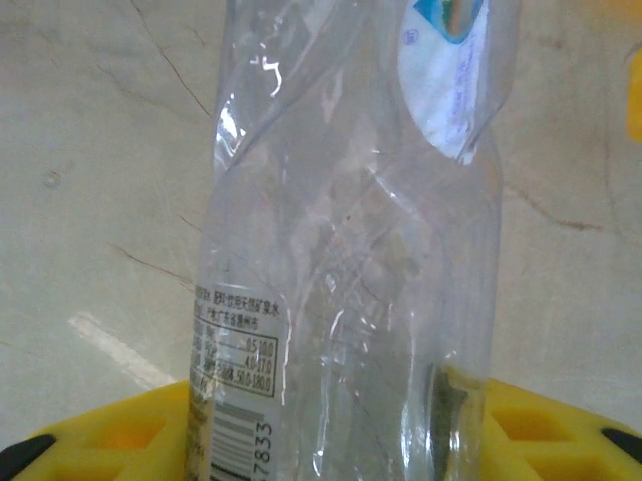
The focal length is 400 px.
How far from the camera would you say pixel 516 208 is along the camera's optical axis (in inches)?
4.45

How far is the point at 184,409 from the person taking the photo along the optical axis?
7.1 centimetres

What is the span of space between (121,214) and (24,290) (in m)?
0.039

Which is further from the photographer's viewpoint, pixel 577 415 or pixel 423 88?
pixel 423 88

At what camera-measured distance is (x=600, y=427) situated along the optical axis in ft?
0.206

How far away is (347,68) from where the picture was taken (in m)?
0.119

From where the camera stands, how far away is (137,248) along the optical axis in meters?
0.121

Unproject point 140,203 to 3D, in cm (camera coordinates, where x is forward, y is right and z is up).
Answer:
(12.2, -5.4, 1.2)

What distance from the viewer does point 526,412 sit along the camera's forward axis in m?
0.069

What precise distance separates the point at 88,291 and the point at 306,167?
0.077 meters

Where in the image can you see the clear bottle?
(341, 252)

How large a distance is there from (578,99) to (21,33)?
177 mm

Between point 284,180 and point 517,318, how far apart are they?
7.7 cm

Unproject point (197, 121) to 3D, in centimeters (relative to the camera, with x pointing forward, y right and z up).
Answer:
(12.3, -3.7, 3.8)

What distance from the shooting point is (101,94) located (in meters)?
0.126

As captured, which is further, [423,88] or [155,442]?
[423,88]

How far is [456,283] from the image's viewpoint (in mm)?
112

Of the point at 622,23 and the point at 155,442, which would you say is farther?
the point at 622,23
